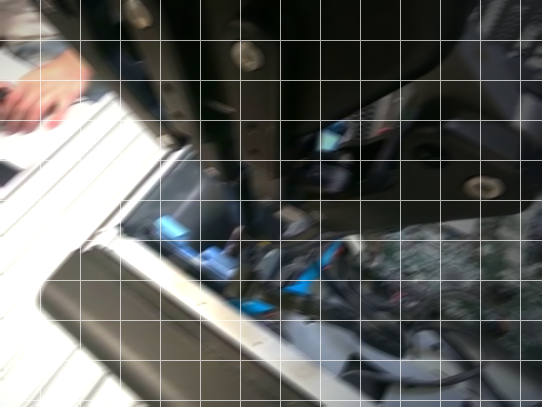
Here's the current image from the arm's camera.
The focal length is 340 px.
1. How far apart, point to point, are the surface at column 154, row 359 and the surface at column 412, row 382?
About 13.3 centimetres, straight-line.
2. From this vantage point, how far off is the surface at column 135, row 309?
It's roughly 14.0 centimetres from the lens.
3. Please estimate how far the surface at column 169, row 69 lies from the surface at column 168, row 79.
~0.4 centimetres
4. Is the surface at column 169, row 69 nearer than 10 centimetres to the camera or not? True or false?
True.
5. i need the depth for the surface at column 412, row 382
Approximately 17.6 centimetres.
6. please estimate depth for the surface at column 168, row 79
Estimated at 8.1 centimetres.
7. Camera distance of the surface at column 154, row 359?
Looks like 13.1 centimetres.
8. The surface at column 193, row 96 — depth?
Looks like 8.6 centimetres.
